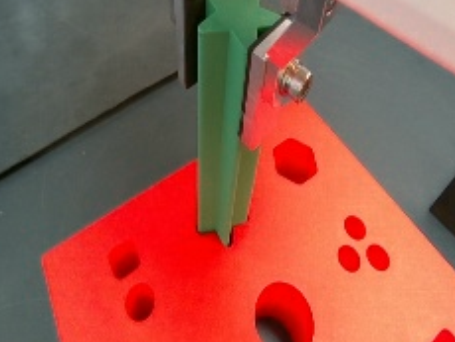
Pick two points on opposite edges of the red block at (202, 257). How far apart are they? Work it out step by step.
Real size ≈ 26.4 cm
Endpoints: (44, 257), (442, 257)
Size in the image = 442 - 44 = 398 px
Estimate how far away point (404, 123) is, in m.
0.334
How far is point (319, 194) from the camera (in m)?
0.229
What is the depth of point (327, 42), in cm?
40.5
